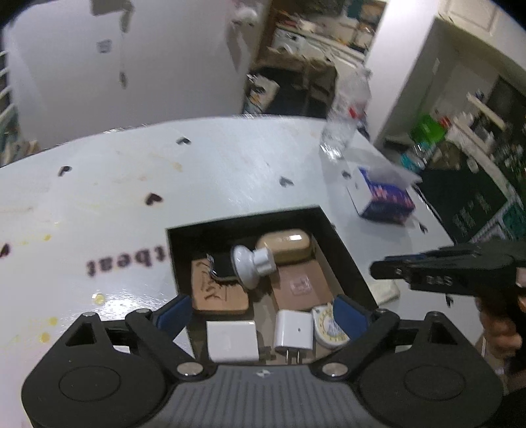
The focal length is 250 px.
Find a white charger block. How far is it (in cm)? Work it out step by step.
Position in the image: (295, 326)
Opposite edges: (274, 330), (313, 330)
Span in the image = 313 − 274 = 39 px
Actual span ≈ 4.2 cm
Depth = focal length × actual span ÷ span in the image = 250 × 4.2 ÷ 39 = 26.9 cm
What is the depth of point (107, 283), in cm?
25.6
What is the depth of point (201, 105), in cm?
100.8
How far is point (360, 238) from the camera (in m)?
0.391
